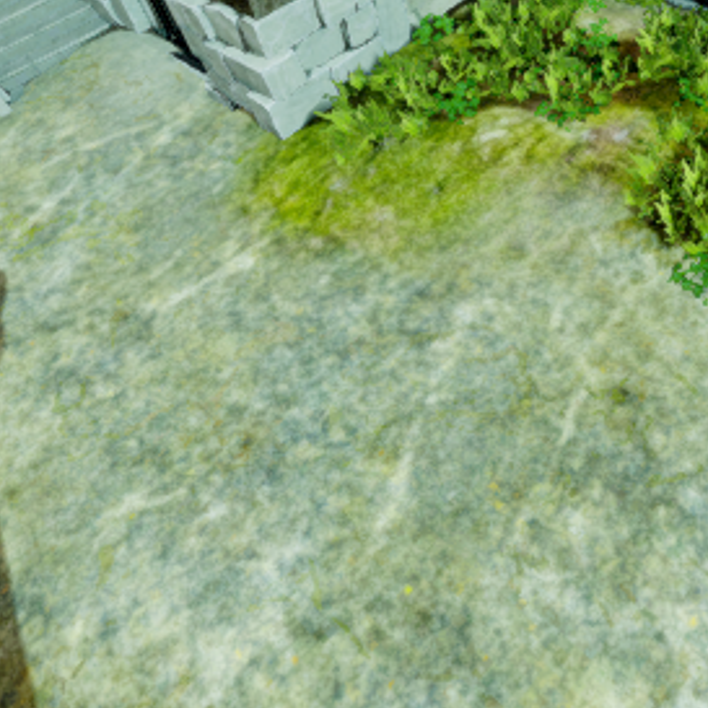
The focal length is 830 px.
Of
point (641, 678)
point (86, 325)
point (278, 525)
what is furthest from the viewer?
point (86, 325)

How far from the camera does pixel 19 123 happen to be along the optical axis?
11215 millimetres

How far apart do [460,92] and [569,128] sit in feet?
4.36

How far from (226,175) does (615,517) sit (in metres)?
5.71

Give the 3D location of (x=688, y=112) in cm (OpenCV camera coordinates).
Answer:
(324, -232, 737)

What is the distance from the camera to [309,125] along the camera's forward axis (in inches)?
368

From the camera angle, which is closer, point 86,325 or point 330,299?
point 330,299

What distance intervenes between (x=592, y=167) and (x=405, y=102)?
2.47 m

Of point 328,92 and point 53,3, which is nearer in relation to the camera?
point 328,92

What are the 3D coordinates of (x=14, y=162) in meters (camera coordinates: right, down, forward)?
(-3.93, -2.39, 10.68)

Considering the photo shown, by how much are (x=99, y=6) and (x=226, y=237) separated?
16.8 feet

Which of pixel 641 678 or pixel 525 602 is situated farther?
pixel 525 602

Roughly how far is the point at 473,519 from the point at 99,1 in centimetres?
905

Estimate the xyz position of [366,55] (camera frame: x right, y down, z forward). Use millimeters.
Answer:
(139, -3387, 9126)

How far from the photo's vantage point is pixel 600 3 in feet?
29.3

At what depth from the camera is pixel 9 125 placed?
11.2 metres

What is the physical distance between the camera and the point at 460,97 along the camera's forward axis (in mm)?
8423

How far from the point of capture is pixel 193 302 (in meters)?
8.32

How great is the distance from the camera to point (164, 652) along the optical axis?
6.39 meters

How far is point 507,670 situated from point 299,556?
1.69 m

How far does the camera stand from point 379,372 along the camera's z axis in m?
7.16

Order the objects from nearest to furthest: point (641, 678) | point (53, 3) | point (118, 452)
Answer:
1. point (641, 678)
2. point (118, 452)
3. point (53, 3)

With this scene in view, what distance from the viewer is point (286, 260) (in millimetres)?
8295
